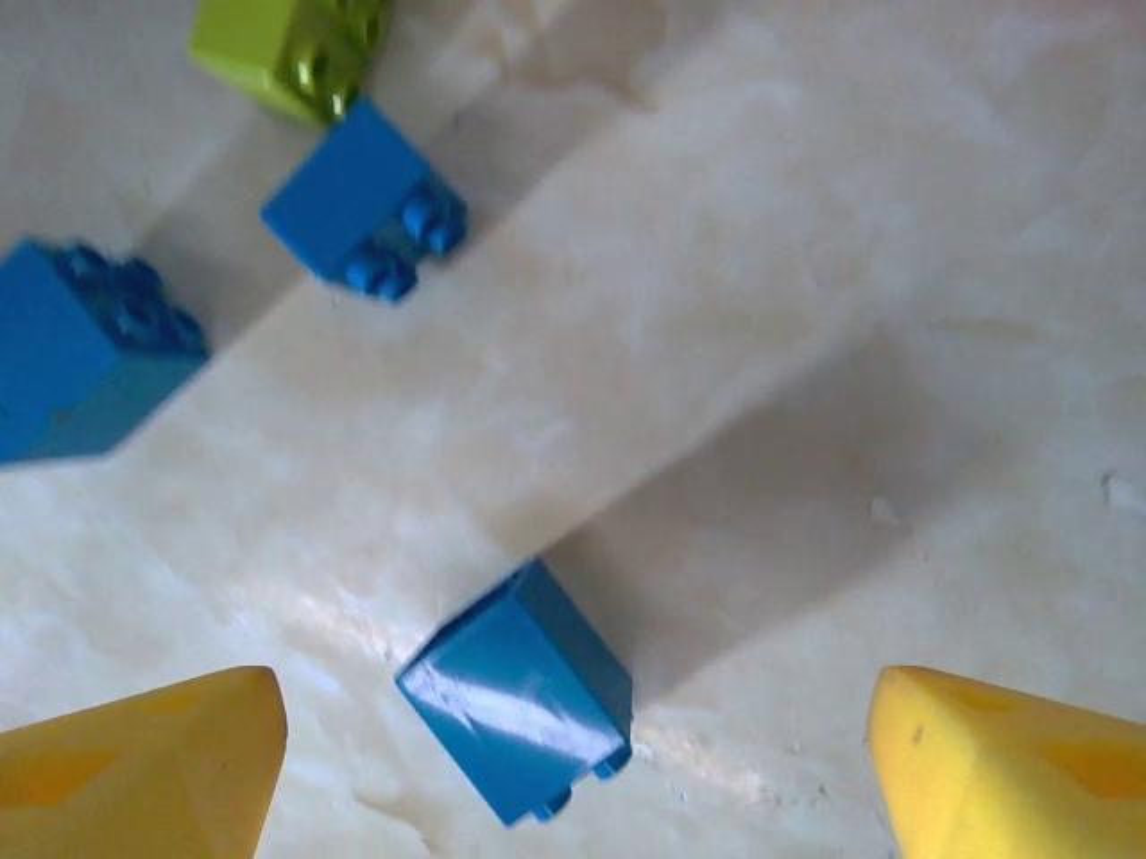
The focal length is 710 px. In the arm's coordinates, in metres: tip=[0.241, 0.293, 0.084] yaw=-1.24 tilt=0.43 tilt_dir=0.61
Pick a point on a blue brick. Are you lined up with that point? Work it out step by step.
Blue brick: at (516, 713)
Going straight down, the gripper lands at: (613, 575)
Error right in the picture ≈ -0.017 m
Error up in the picture ≈ -0.021 m
Picture right, in the arm's axes = (cos(yaw), sin(yaw)) = (cos(-1.24), sin(-1.24)) = (0.325, -0.946)
Picture up, in the arm's axes = (-sin(yaw), cos(yaw)) = (0.946, 0.325)
Move = error right × picture right + error up × picture up = -0.017 × (0.325, -0.946) + (-0.021) × (0.946, 0.325) = (-0.025, 0.009) m
Target = tip + move = (0.241, 0.293) + (-0.025, 0.009) = (0.216, 0.302) m
Distance to move = √((-0.025)² + 0.009²) = 0.027 m
Lined up (within 0.02 m)? 0.027 ≥ 0.02, so no
